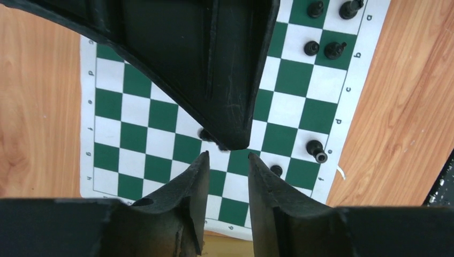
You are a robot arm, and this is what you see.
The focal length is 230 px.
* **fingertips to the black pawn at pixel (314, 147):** 6.0 in.
